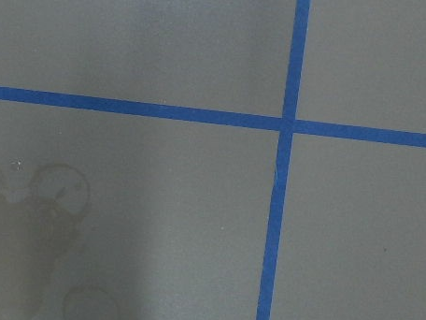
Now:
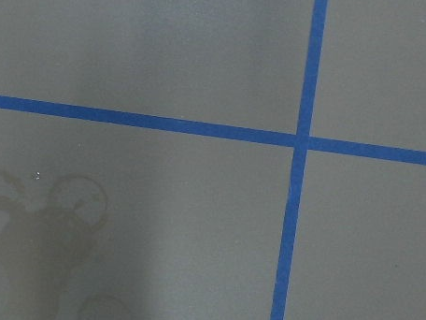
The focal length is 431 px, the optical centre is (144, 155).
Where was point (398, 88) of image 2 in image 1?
[385, 69]
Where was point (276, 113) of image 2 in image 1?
[260, 97]
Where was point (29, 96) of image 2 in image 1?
[8, 84]
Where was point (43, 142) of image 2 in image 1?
[23, 131]
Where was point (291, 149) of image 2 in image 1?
[277, 132]
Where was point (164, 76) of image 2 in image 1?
[146, 60]
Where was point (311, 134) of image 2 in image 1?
[297, 117]
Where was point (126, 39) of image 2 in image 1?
[106, 23]
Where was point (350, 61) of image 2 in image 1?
[336, 42]
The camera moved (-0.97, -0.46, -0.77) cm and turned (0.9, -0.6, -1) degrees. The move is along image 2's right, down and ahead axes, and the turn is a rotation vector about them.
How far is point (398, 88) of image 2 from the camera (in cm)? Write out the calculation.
Match in image 1: (385, 69)
Lens distortion: small
Corrected for the turn = (385, 69) rotated by (-0.9, 0.6, 1) degrees = (392, 80)
Disparity in y = 80 - 88 = -8 px, too small to triangulate
Estimated depth: about 32.6 cm
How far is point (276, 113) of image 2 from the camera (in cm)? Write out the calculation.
Match in image 1: (260, 97)
Lens distortion: small
Corrected for the turn = (260, 97) rotated by (-0.9, 0.6, 1) degrees = (266, 106)
Disparity in x = 266 - 276 = -10 px
Pixels from centre = 266 - 144 = 122 px
Depth = (focal length * move right - pixels from centre * move ahead) / disparity = (431 * (-0.97) - 122 * (-0.77)) / (-10) = (-418.07 - (-93.94)) / (-10) = -324.13 / (-10) = 32.4 cm
